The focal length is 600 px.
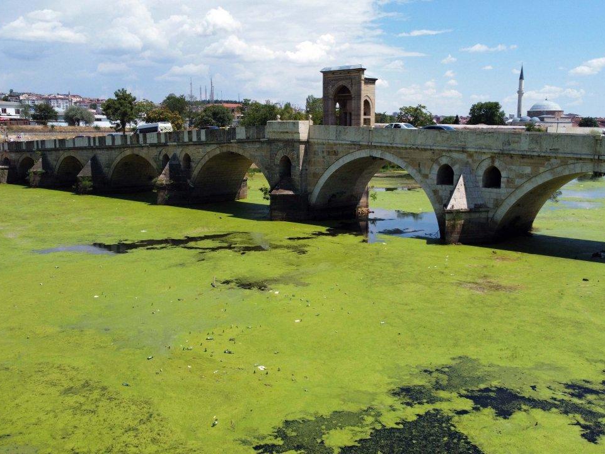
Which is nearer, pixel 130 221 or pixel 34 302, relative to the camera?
pixel 34 302

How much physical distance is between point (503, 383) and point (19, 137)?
5851 centimetres

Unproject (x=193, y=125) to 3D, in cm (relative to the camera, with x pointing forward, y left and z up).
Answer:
(7918, 1431, 1334)

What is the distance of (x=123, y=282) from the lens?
49.4ft

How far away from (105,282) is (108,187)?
21316 mm

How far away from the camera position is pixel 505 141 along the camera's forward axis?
17687 mm

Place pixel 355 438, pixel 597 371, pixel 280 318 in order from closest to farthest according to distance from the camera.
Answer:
pixel 355 438 < pixel 597 371 < pixel 280 318

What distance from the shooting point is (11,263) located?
1716cm

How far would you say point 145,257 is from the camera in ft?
58.5

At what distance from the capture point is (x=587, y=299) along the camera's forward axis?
1307cm

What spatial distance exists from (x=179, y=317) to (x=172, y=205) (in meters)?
17.4

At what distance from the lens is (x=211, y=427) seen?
8.00m

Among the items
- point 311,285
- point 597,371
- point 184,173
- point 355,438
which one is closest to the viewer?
point 355,438

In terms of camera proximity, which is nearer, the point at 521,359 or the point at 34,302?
the point at 521,359

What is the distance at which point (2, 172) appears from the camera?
4103cm

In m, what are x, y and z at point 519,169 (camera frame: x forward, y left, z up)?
(17.55, -6.39, 1.68)

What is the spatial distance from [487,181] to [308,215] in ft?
26.1

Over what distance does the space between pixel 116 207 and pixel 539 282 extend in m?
20.7

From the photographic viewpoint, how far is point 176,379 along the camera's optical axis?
9347mm

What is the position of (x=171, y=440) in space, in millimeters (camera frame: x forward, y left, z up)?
(7711, 1673, -2719)

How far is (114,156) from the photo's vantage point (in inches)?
1342

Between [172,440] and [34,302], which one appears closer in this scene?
[172,440]

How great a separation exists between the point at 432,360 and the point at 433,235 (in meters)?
11.2
